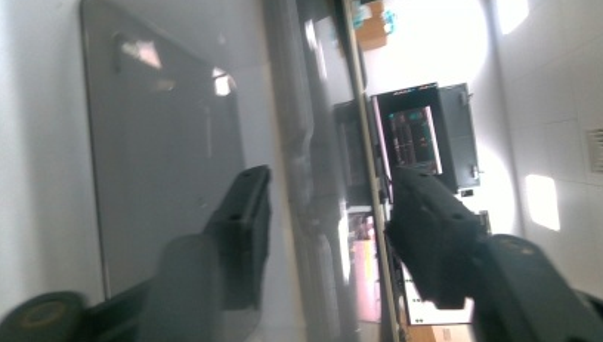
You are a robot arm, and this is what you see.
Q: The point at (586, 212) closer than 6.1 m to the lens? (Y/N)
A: Y
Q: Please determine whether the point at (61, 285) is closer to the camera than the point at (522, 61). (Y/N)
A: Y
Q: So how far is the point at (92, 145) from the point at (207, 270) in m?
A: 0.12 m
